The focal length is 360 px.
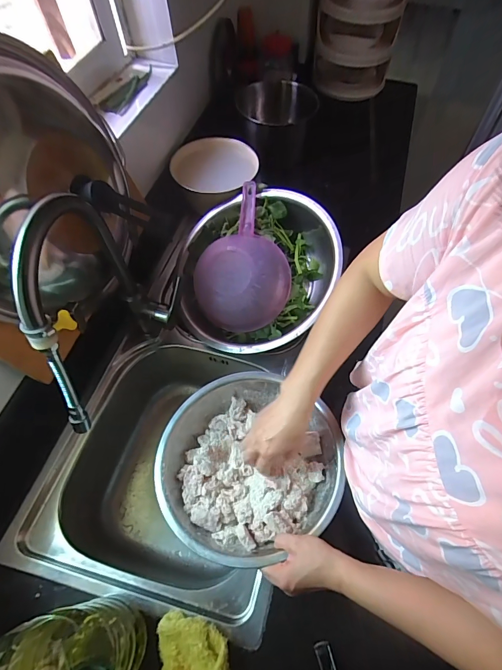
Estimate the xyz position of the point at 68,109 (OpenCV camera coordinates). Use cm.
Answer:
(-26.3, -32.5, 56.3)

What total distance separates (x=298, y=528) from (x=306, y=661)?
181 millimetres

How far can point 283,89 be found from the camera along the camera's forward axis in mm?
1076

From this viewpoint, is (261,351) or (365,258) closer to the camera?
(365,258)

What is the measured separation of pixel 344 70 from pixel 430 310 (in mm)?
1400

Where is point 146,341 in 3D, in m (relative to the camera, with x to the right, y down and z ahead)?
(-0.210, 0.014, 0.756)

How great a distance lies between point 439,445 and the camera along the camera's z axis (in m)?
0.308

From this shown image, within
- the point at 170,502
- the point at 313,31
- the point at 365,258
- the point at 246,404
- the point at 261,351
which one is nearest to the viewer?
the point at 365,258

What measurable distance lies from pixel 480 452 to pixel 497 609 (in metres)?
0.139

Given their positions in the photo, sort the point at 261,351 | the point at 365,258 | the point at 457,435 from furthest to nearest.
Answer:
the point at 261,351, the point at 365,258, the point at 457,435

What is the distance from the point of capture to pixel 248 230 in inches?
32.52

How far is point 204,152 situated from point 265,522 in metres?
0.884

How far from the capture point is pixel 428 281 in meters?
0.331

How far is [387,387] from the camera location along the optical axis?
15.34 inches

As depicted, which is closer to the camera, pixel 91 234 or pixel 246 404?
pixel 91 234

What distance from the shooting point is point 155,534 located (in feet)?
2.397

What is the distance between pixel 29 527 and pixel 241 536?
0.350 metres

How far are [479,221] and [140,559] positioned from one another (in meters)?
0.758

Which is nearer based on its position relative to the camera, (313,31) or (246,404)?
(246,404)

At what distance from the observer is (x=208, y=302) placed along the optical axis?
0.765m

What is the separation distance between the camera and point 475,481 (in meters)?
0.272

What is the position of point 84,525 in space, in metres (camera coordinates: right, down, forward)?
(-0.323, 0.373, 0.713)

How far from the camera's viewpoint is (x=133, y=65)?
0.918m
